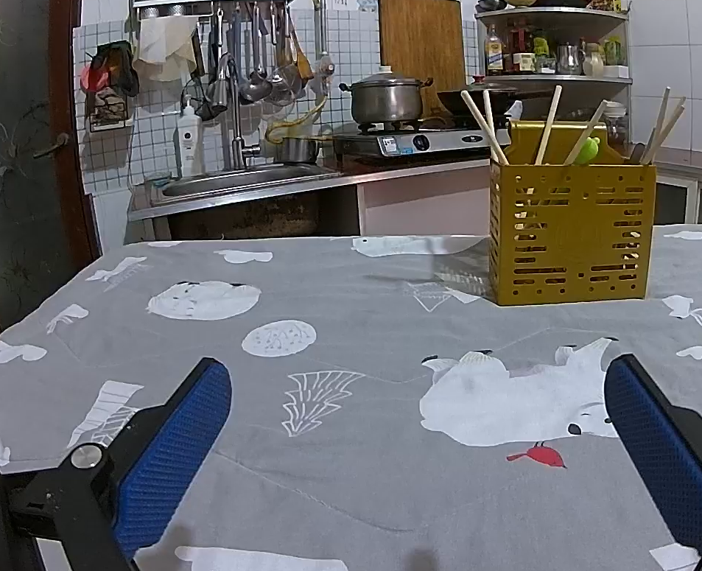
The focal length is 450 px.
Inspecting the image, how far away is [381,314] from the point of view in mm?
401

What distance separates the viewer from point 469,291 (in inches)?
16.91

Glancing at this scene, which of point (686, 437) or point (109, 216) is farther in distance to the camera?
point (109, 216)

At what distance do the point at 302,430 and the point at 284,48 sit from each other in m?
1.568

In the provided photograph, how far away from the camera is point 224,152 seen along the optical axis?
59.36 inches

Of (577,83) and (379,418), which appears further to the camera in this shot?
(577,83)

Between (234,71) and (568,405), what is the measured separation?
4.938ft

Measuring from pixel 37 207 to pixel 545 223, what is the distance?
1666mm

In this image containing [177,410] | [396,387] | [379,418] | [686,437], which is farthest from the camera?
[396,387]

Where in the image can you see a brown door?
(10, 119)

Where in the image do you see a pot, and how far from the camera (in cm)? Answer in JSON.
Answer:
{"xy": [390, 101], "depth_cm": 138.0}

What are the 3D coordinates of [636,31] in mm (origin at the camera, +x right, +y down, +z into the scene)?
(1296, -1163, 1558)

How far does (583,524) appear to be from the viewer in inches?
6.65

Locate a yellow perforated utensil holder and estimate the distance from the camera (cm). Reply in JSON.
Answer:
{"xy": [571, 239], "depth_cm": 36.8}

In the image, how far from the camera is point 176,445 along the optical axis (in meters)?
0.084

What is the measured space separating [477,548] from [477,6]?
2.232 metres

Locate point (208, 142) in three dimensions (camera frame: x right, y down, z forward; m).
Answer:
(-0.514, -0.485, 1.494)

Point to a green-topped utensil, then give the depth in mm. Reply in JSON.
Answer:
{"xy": [590, 149], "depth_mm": 334}

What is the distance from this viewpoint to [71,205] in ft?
4.602

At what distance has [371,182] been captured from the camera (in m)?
1.254

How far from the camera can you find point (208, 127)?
148.9 centimetres

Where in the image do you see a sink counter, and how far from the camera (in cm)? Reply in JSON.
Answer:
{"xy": [239, 193], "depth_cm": 109.2}
